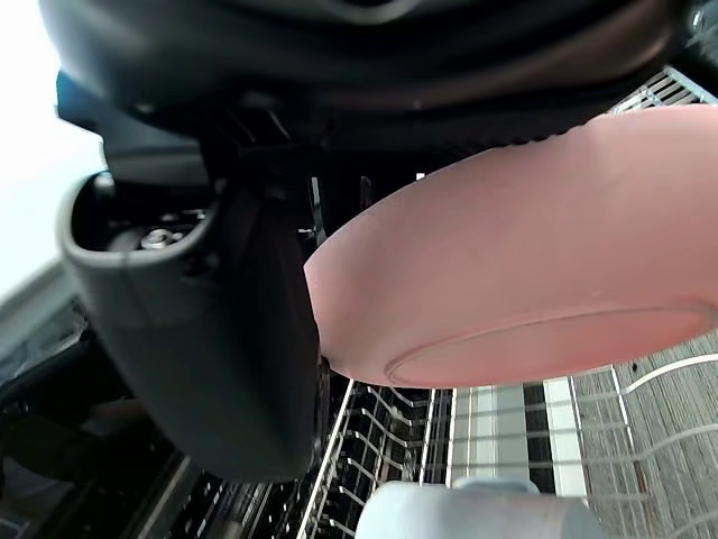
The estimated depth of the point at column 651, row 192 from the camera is 6.5 cm.
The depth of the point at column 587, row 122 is 6.3 cm.
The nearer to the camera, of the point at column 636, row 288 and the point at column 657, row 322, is the point at column 636, row 288.
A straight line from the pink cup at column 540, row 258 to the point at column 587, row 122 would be 2.6 cm long.
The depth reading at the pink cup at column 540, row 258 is 7.0 cm.
